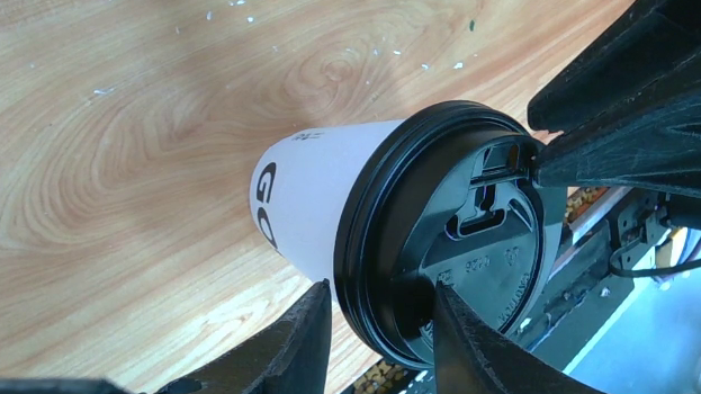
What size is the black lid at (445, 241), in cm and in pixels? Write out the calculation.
Actual size: about 8.2 cm
Edges: (394, 361), (500, 113)
Size in the image = sqrt((500 - 394)^2 + (361 - 113)^2) = 270 px
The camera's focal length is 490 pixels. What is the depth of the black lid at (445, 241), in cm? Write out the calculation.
Distance from the camera = focal length * actual size / size in the image = 490 * 8.2 / 270 = 14.9 cm
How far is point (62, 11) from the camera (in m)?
0.173
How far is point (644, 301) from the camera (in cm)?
51.0
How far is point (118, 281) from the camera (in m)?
0.203
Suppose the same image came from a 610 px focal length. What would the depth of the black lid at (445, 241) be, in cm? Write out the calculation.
Distance from the camera = focal length * actual size / size in the image = 610 * 8.2 / 270 = 18.5 cm
